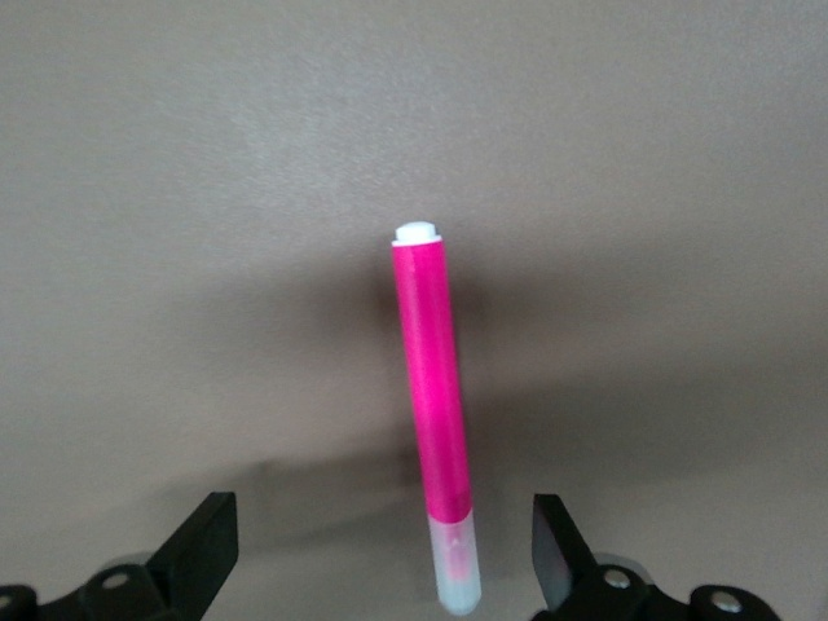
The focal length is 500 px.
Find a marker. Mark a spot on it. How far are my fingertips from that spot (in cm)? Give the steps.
Where the fingertips would meet: pixel (386, 505), depth ≈ 16.4 cm
Marker: pixel (421, 272), depth ≈ 14.5 cm
Ahead = object depth − fingertip depth = 14.5 − 16.4 = -1.9 cm
Right of the fingertips ≈ 1.1 cm
Down from the fingertips ≈ -7.5 cm
Straight-line distance = √(ahead² + right² + down²) = √((-1.9)² + 1.1² + (-7.5)²) = 7.8 cm
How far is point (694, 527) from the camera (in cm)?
18.0
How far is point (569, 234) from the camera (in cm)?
15.7
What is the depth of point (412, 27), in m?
0.144
